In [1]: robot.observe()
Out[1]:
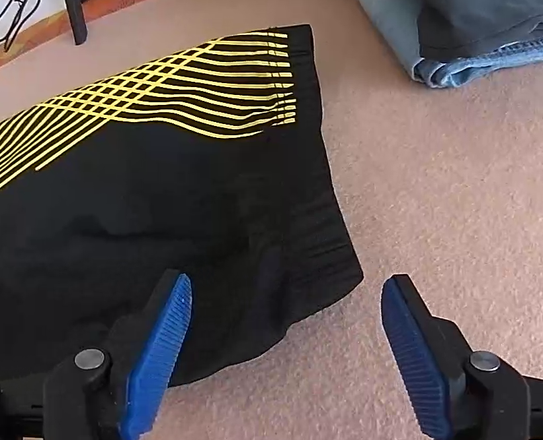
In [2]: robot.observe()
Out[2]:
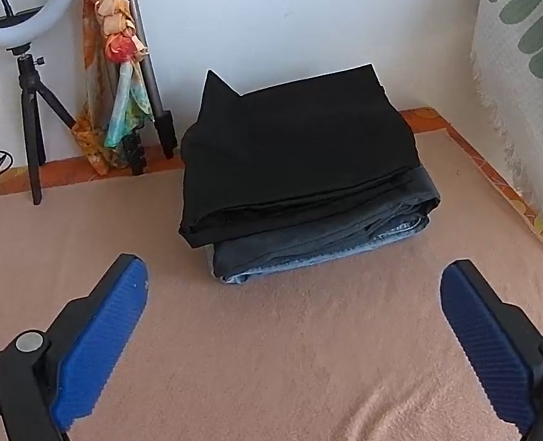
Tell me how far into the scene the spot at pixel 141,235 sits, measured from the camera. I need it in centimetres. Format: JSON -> {"estimate_cm": 46.0}
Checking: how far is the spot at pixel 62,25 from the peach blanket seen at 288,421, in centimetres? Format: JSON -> {"estimate_cm": 55.3}
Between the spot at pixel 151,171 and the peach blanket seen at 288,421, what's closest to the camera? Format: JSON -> {"estimate": "peach blanket seen at 288,421"}
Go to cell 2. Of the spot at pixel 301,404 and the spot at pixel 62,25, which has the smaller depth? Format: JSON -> {"estimate": "spot at pixel 301,404"}
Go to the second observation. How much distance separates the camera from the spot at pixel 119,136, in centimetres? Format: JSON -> {"estimate_cm": 46.3}
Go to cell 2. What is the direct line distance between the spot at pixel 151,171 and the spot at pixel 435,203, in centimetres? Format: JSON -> {"estimate_cm": 38.6}
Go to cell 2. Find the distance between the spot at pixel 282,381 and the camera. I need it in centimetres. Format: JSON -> {"estimate_cm": 32.1}
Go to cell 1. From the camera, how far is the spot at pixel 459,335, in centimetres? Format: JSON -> {"estimate_cm": 8.5}
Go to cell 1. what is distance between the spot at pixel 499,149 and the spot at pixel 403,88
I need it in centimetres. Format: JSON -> {"estimate_cm": 6.9}
